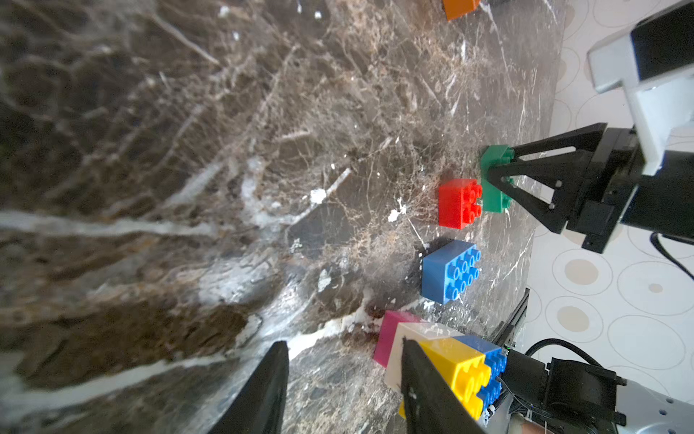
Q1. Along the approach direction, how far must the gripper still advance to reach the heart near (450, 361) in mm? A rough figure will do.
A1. 7 mm

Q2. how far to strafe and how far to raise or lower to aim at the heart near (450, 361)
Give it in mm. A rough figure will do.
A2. right 48 mm, then down 14 mm

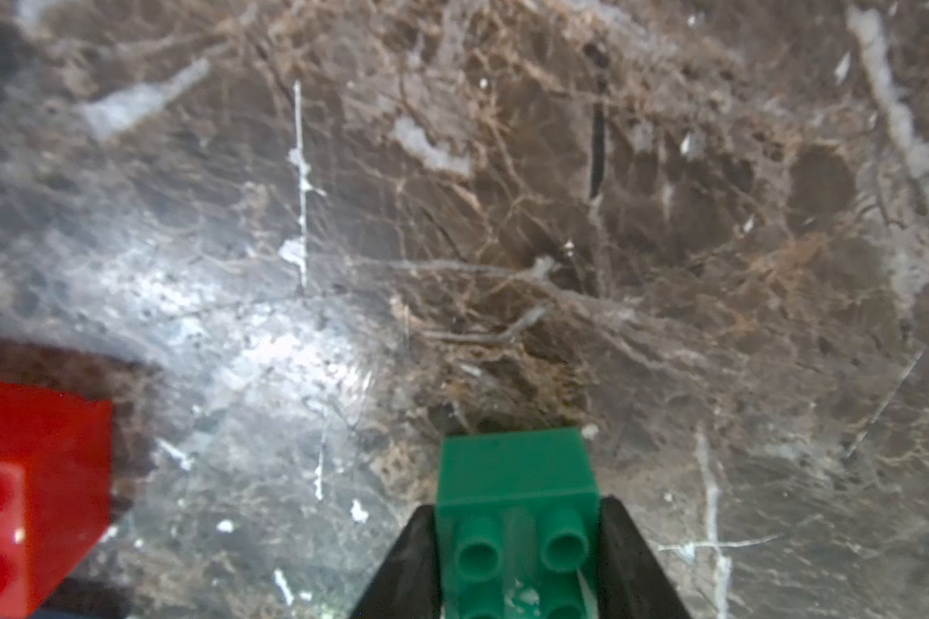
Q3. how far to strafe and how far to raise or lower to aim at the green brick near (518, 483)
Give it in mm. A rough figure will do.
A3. left 1 mm, then up 16 mm

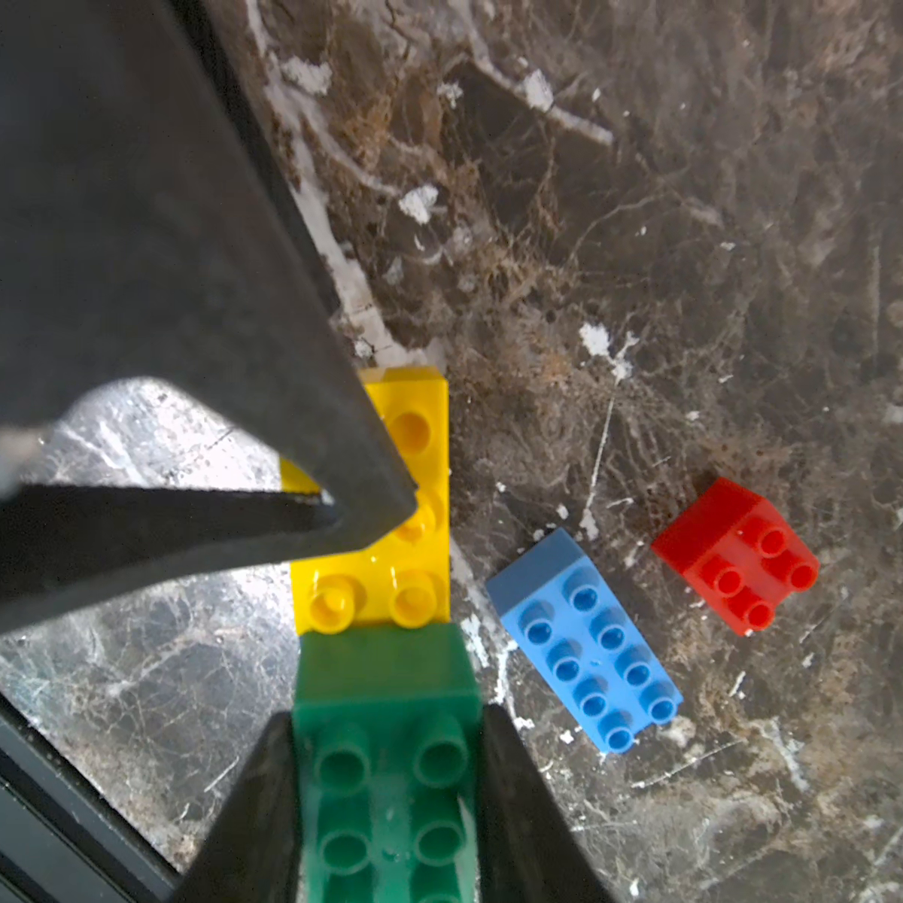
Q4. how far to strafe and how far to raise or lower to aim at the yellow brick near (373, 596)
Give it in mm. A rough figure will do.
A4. left 4 mm, then up 20 mm

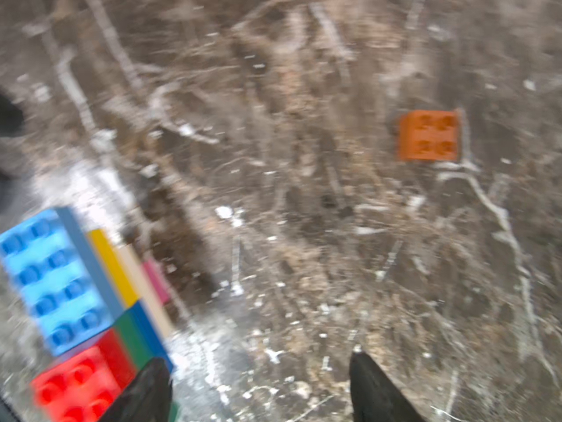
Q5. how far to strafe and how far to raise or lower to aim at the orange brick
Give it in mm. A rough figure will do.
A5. right 118 mm, then up 35 mm

